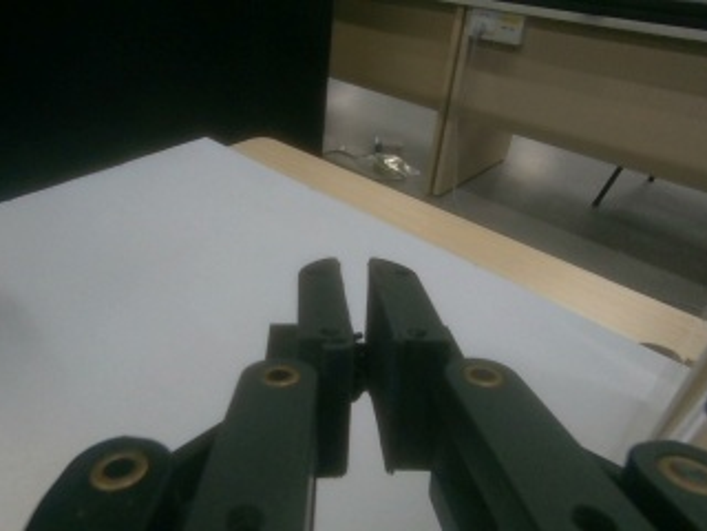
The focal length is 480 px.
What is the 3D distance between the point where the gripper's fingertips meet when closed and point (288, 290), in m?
0.280

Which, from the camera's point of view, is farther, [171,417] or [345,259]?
[345,259]

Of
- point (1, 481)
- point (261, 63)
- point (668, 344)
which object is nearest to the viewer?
point (1, 481)

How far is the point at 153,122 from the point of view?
953 millimetres

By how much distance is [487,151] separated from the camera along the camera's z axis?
2.026m

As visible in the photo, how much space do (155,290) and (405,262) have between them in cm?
21.2

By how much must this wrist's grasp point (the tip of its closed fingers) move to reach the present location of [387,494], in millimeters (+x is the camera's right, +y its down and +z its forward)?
(20, 117, 149)

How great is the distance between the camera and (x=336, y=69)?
1.945 meters

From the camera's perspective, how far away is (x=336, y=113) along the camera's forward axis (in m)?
2.453

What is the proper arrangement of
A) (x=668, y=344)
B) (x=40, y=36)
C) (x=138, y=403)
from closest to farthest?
(x=138, y=403) → (x=668, y=344) → (x=40, y=36)

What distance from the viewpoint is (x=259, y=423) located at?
0.194ft

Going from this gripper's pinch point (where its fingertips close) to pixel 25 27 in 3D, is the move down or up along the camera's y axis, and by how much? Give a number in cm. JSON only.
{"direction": "up", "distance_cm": 37.3}

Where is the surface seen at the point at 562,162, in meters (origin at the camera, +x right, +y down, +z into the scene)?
(0.943, -0.469, 2.278)

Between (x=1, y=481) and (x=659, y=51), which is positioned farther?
(x=659, y=51)

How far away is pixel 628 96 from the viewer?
136.0cm

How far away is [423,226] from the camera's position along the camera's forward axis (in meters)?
0.505

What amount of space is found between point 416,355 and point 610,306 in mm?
407

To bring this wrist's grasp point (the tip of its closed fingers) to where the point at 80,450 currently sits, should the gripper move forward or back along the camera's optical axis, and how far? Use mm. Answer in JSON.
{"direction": "forward", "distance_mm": 148}

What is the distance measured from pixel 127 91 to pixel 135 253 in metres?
0.617

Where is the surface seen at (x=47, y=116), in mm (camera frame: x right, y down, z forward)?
(-519, -254, 765)

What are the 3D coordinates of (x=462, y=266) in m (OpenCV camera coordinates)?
(0.094, 0.001, 0.429)

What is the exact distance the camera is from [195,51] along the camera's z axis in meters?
0.982

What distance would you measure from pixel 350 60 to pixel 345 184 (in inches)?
58.85

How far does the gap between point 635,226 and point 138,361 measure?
6.403 ft

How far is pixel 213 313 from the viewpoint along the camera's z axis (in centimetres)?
36.0

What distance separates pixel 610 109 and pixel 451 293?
1.267 metres

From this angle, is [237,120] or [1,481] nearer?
[1,481]
